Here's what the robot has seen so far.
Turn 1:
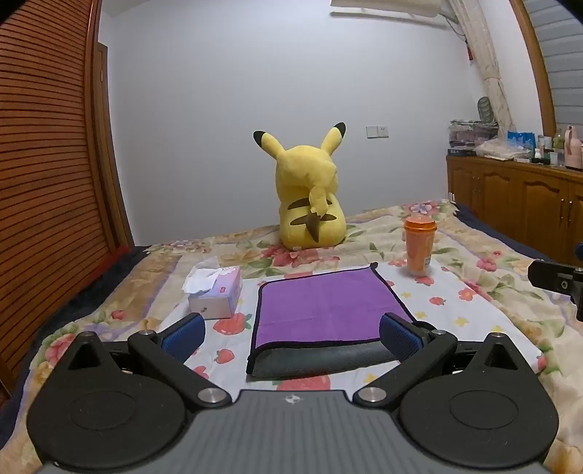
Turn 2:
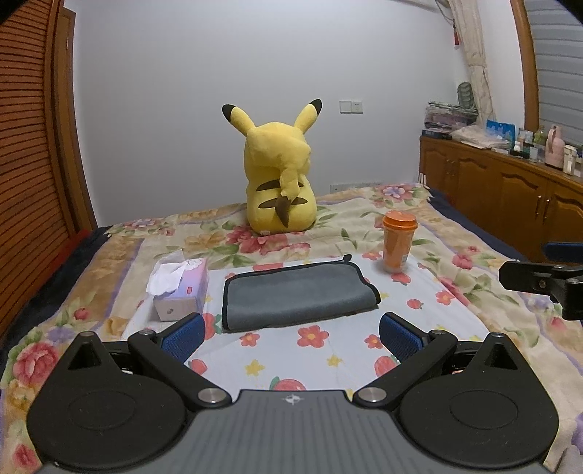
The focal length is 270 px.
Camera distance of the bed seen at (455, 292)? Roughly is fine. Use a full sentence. Seen from the camera, the bed seen at (455, 292) lies at a depth of 55 cm.
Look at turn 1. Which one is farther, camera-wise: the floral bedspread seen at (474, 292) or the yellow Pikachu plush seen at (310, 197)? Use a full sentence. Seen from the camera, of the floral bedspread seen at (474, 292) and the yellow Pikachu plush seen at (310, 197) the further one is the yellow Pikachu plush.
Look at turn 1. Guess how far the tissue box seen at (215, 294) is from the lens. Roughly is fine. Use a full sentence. The camera is separated from the tissue box seen at (215, 294) by 55 cm.
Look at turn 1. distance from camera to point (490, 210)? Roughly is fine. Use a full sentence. The camera is separated from point (490, 210) by 147 cm.
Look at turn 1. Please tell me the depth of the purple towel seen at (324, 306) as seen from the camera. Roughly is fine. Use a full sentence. The distance from the camera to the purple towel seen at (324, 306) is 55 cm.
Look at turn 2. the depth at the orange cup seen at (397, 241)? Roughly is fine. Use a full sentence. The orange cup seen at (397, 241) appears at a camera distance of 59 cm.
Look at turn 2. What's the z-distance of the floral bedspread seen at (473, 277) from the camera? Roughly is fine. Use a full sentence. From where the picture was taken, the floral bedspread seen at (473, 277) is about 60 cm away.
